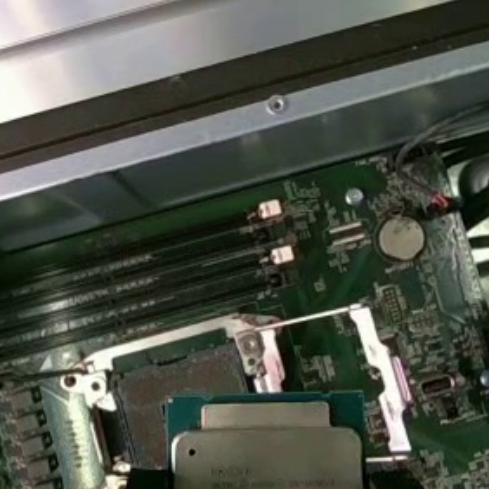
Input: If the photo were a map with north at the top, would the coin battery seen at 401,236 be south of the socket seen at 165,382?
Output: No
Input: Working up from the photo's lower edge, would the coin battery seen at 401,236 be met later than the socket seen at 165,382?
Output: Yes
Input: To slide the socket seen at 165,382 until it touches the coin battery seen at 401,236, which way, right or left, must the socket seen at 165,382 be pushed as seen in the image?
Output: Right
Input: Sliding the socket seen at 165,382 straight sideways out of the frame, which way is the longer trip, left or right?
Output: Right
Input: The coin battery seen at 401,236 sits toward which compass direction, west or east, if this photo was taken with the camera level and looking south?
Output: West
